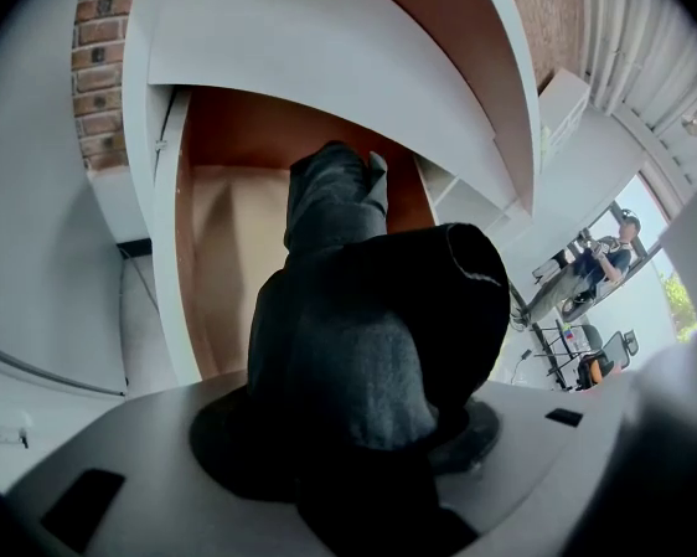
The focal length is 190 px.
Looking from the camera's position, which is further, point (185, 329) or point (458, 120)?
point (458, 120)

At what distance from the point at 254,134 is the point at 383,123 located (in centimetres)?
13.7

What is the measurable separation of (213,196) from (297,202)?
0.12m

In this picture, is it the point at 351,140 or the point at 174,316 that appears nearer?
the point at 174,316

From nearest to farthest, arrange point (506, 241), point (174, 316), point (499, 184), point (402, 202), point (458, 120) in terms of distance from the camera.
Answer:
1. point (174, 316)
2. point (458, 120)
3. point (402, 202)
4. point (499, 184)
5. point (506, 241)

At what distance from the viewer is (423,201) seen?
248 mm

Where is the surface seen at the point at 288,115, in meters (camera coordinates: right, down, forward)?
(-0.061, -0.164, 0.147)

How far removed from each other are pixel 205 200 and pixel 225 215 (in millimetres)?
28

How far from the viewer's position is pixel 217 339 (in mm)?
157

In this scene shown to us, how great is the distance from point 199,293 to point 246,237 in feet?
0.25

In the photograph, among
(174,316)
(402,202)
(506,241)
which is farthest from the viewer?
(506,241)

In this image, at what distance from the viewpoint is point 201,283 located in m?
0.15

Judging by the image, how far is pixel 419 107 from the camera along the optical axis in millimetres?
105

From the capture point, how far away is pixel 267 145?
0.17 metres

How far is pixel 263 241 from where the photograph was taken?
19.8cm

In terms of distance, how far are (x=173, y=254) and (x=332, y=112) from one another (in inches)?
4.83

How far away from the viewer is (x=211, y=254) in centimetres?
16.3

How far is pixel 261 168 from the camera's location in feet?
0.66

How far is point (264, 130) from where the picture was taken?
0.506 feet

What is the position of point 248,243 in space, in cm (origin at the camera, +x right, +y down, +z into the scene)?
(-10.9, -3.7, 18.7)

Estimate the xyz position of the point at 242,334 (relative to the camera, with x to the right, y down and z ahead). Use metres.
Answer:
(-0.108, 0.058, 0.172)

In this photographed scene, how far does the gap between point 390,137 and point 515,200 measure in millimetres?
706

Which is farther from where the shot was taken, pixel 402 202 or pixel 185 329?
pixel 402 202
